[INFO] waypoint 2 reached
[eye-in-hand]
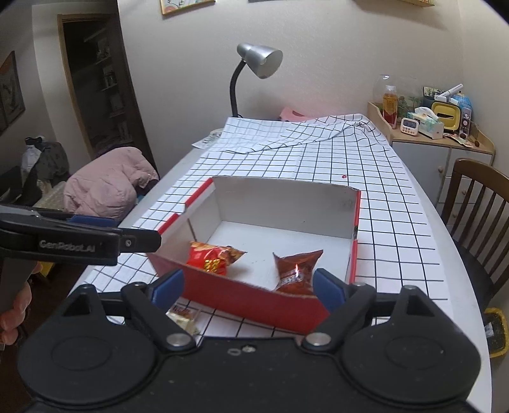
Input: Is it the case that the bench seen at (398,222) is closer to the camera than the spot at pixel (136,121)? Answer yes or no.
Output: yes
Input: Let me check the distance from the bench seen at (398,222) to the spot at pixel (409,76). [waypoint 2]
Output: around 92.5 centimeters
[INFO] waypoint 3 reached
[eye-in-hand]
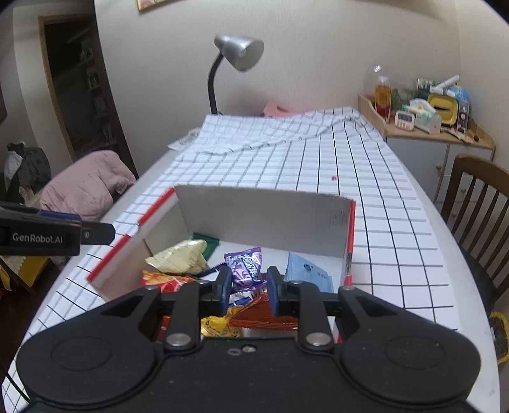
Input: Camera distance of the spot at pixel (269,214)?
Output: around 34.4 centimeters
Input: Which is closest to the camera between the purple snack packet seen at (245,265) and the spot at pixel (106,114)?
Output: the purple snack packet seen at (245,265)
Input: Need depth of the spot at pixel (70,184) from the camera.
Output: around 89.4 centimeters
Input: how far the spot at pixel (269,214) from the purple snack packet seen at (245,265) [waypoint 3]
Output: around 19.8 centimeters
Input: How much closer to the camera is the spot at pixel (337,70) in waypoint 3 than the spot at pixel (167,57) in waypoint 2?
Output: 15.6 centimeters
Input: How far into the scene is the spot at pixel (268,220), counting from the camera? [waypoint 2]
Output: around 47.0 centimeters
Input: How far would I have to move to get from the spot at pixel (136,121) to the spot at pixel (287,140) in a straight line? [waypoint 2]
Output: around 241.4 centimeters
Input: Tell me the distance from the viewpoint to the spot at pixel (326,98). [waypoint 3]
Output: around 94.3 centimeters
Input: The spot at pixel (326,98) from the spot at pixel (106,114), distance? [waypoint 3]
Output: around 284.4 centimeters
